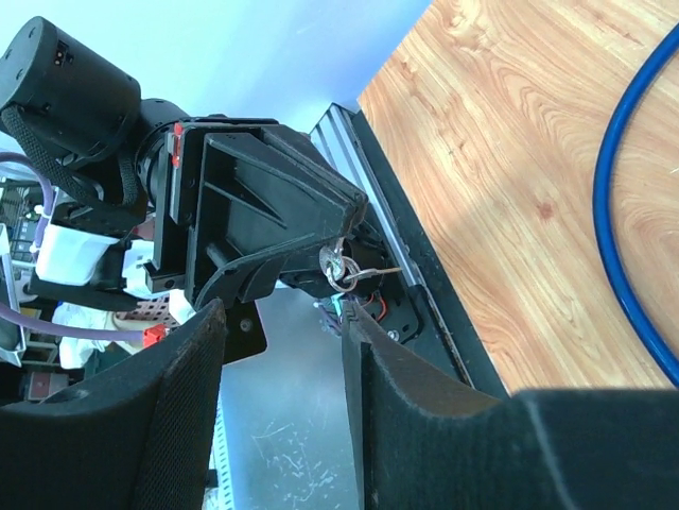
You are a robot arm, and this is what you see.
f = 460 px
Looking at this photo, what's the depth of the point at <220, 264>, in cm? The camera is 22.2cm from the point at <220, 264>.
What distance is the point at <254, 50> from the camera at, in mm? Close to 629mm.
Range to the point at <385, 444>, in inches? Estimated at 3.3in.
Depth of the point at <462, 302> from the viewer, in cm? I'd estimate 47.1cm.
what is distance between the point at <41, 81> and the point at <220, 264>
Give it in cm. Straight line: 12.6cm.
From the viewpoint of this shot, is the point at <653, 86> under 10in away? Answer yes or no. No.
